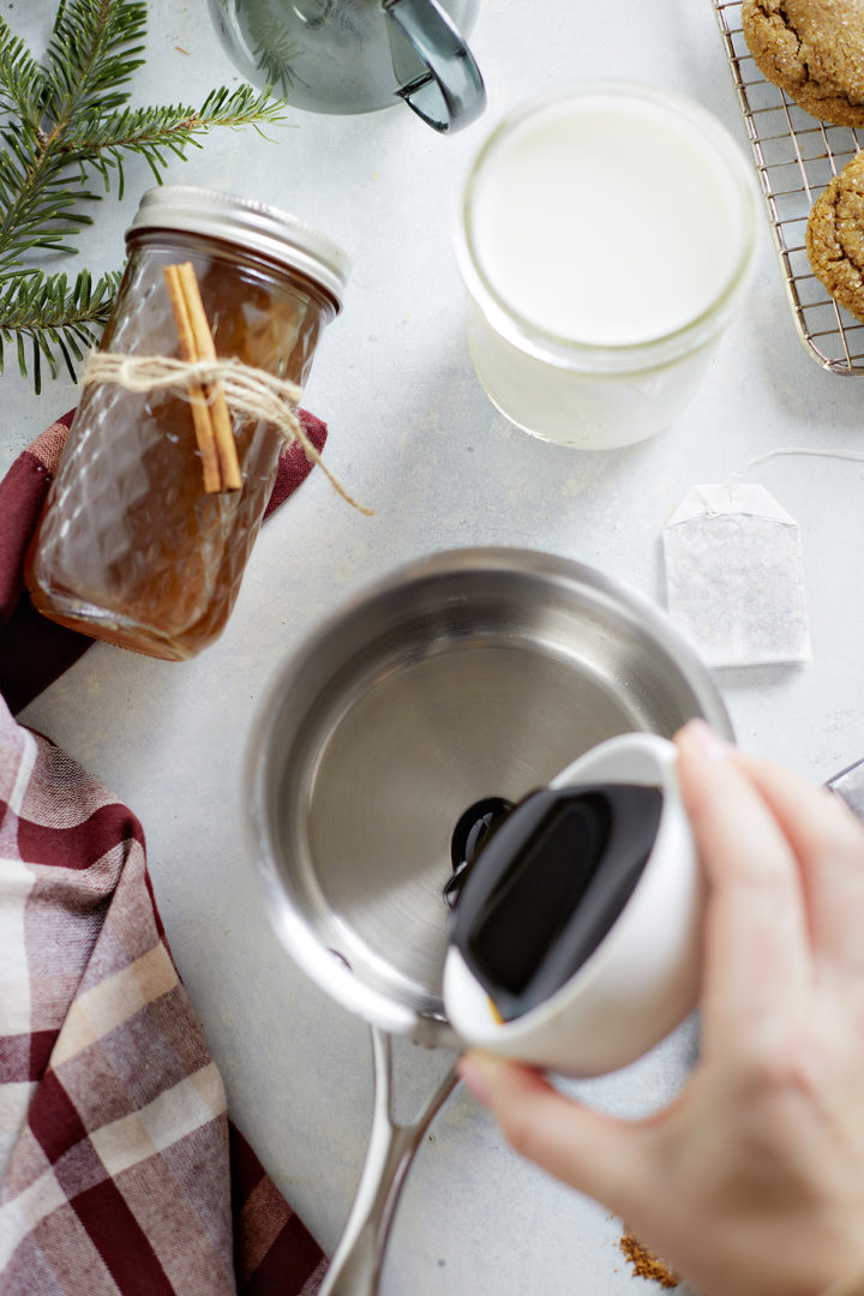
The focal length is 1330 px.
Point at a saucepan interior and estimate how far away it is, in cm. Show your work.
Pixel: (439, 750)
Edges: (280, 934), (595, 571)
Apparent size = sqrt((595 - 280)^2 + (934 - 571)^2) = 481 px
Physical size: about 14.8 cm
Depth = focal length * physical size / apparent size = 1330 * 14.8 / 481 = 40.9 cm
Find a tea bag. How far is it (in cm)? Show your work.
Pixel: (736, 576)
Edges: (709, 486), (763, 664)
Apparent size = sqrt((763 - 709)^2 + (664 - 486)^2) = 186 px
Physical size: about 6.2 cm
Depth = focal length * physical size / apparent size = 1330 * 6.2 / 186 = 44.3 cm
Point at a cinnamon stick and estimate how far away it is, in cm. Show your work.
Pixel: (202, 397)
Edges: (179, 268), (226, 487)
Apparent size = sqrt((226 - 179)^2 + (487 - 268)^2) = 224 px
Physical size: about 6.4 cm
Depth = focal length * physical size / apparent size = 1330 * 6.4 / 224 = 38.0 cm
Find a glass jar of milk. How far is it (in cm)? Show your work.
Pixel: (604, 258)
Edges: (565, 442), (637, 84)
Apparent size = sqrt((637 - 565)^2 + (442 - 84)^2) = 365 px
Physical size: about 10.3 cm
Depth = focal length * physical size / apparent size = 1330 * 10.3 / 365 = 37.5 cm
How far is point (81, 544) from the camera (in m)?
0.395
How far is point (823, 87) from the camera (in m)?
0.433
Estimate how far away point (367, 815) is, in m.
0.414
